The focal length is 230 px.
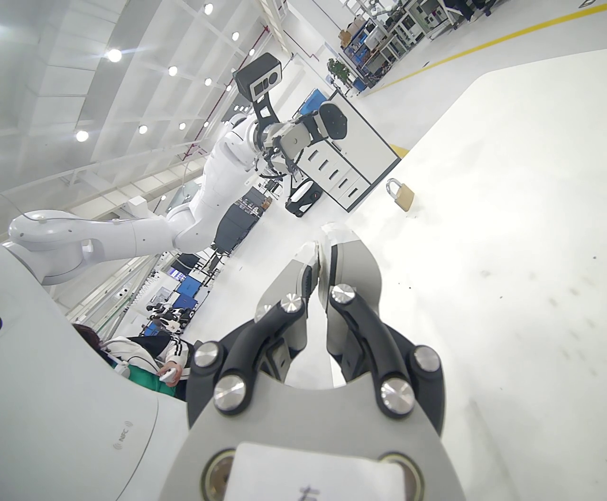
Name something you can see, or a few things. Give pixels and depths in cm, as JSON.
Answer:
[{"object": "padlock", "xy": [400, 193], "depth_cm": 42.1}]

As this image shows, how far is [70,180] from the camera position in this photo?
12.517 feet

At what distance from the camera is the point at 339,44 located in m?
4.887

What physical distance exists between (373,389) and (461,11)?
15.661ft

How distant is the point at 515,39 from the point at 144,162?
669.5cm

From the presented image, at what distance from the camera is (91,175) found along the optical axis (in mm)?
4206

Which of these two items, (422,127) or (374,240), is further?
(422,127)

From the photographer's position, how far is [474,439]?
0.531 feet

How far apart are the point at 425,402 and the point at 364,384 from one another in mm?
17

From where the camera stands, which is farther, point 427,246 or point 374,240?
point 374,240

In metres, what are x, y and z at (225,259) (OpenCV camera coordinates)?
(-1.864, 0.536, 5.315)

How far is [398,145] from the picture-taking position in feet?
8.153

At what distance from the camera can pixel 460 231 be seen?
11.71 inches

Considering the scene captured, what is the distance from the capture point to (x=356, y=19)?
4.544 metres

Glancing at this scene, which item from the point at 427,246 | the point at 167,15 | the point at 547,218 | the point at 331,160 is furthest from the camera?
the point at 167,15

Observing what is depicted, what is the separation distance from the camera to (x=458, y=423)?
178mm

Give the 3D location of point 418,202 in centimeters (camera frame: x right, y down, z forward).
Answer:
(20.7, -6.2, 41.1)

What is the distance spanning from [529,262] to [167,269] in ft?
18.695
